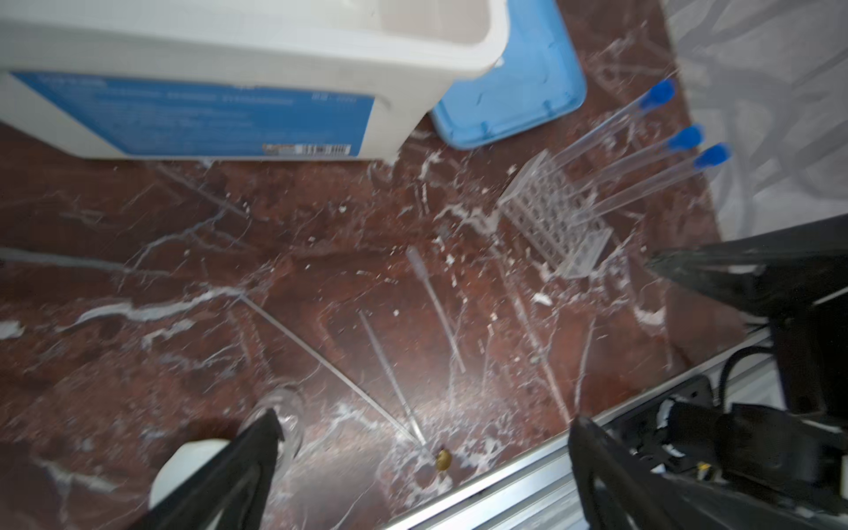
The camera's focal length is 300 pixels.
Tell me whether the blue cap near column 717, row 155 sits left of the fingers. no
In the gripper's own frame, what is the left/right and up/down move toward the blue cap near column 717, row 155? 25.7cm to the right; 5.1cm up
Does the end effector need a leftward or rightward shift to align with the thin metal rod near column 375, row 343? left
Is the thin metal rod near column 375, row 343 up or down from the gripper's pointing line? down
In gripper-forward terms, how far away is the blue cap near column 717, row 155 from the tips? 20.3cm
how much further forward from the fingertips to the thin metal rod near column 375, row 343 17.3cm
